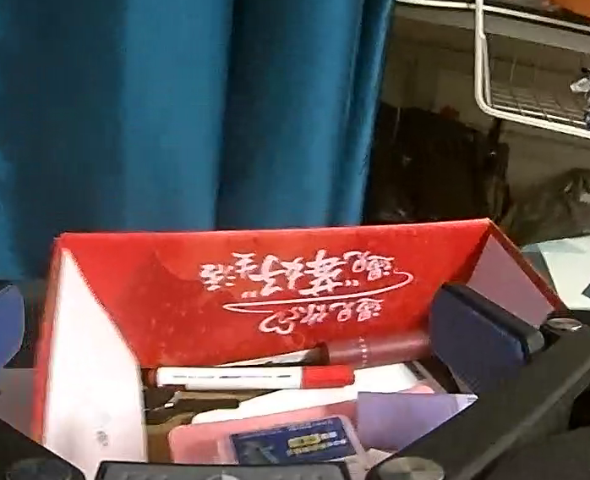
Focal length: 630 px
Tell me the distance from the viewpoint to point <135, 118>.
Answer:
about 439 mm
Can you tell me whether point <561, 287> or point <281, 275> is closer to the camera?
Answer:
point <281, 275>
Range to point <302, 246>?
Answer:
about 419 mm
I'm checking: point <331, 300> further than 700 mm from the camera? Return a boolean.
Answer:
false
Work out which of point <328, 154> and point <427, 296> is closer to the camera.
Answer:
point <427, 296>
Straight-line distance, point <427, 296> to point <302, 246>?
Answer:
about 114 mm
